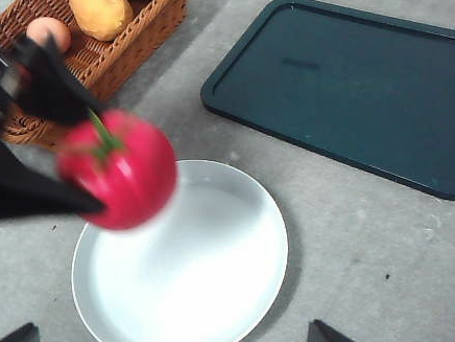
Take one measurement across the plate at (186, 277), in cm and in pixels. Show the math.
Actual size ≈ 18.2 cm
Edges: (90, 332), (277, 206)
Size in pixels = sqrt((277 - 90)^2 + (332 - 206)^2) = 225 px
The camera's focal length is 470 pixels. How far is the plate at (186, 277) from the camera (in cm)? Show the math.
Distance from the camera = focal length * actual size / size in pixels = 470 * 18.2 / 225 = 38.0 cm
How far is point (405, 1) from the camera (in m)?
0.463
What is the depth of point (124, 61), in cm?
49.9
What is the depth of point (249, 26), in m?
0.502
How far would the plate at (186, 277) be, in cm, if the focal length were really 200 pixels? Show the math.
Distance from the camera = focal length * actual size / size in pixels = 200 * 18.2 / 225 = 16.2 cm
